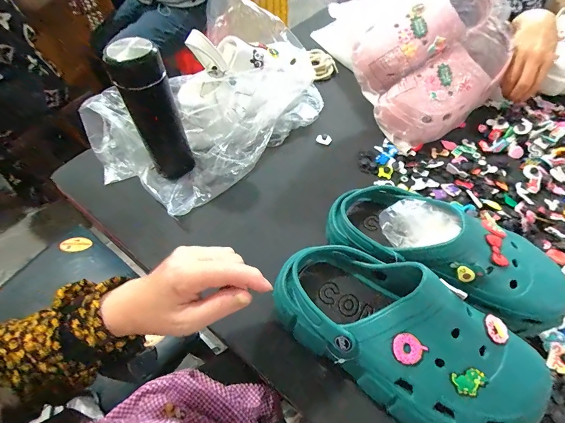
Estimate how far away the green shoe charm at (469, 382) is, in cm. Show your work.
Edge pixels: (450, 380), (488, 380)
Actual size ≈ 3.3 cm
Apparent size = 488 − 450 = 38 px
Focal length ≈ 300 px
Depth = focal length × actual size ÷ apparent size = 300 × 3.3 ÷ 38 = 26.1 cm
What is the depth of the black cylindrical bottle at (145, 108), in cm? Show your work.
Edge pixels: (121, 38), (188, 172)
Actual size ≈ 21.5 cm
Apparent size = √((188 − 121)² + (172 − 38)²) = 150 px
Depth = focal length × actual size ÷ apparent size = 300 × 21.5 ÷ 150 = 43.0 cm
